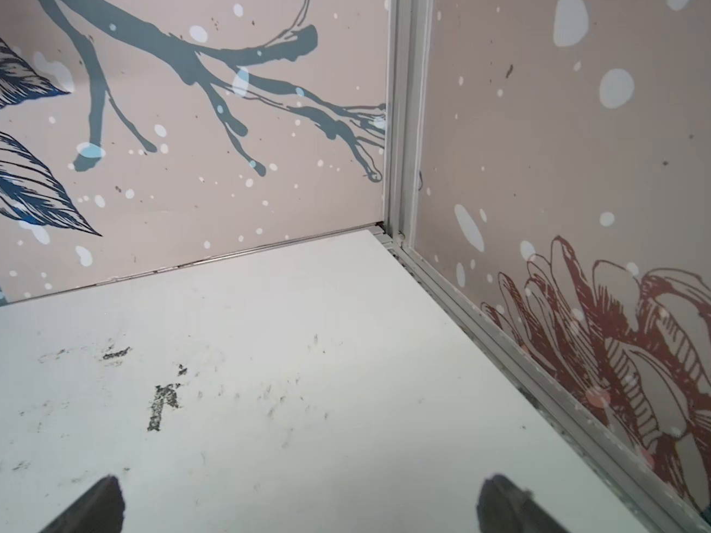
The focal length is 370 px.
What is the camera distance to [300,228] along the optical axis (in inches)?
22.00

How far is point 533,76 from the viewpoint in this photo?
0.337 metres

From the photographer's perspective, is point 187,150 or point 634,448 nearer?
point 634,448

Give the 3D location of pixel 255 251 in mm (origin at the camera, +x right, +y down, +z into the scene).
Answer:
(-155, -21, 541)

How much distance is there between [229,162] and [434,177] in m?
0.274

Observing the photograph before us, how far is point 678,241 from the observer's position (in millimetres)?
264

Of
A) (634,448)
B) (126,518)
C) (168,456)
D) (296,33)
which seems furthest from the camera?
(296,33)

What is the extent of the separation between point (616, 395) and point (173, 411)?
0.363m

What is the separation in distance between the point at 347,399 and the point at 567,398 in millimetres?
212

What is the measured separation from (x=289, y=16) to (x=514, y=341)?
0.432m

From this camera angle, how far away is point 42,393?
0.957 feet

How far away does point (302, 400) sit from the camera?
29.7 cm

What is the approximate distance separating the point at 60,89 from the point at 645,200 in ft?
1.822

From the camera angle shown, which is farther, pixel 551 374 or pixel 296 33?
pixel 296 33

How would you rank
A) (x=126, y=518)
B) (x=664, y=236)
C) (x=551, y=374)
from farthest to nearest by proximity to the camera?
(x=551, y=374)
(x=664, y=236)
(x=126, y=518)

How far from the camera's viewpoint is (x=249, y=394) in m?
0.299

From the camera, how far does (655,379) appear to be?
29.4 centimetres

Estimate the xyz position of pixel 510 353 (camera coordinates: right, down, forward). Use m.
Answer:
(0.162, 0.088, 0.417)

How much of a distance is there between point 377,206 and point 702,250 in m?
0.388

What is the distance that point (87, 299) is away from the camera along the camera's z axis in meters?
0.409

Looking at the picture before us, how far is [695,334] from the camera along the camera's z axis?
0.266 meters

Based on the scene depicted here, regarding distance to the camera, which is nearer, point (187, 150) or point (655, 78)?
point (655, 78)

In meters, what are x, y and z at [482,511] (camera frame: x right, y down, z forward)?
(0.032, 0.059, 0.097)
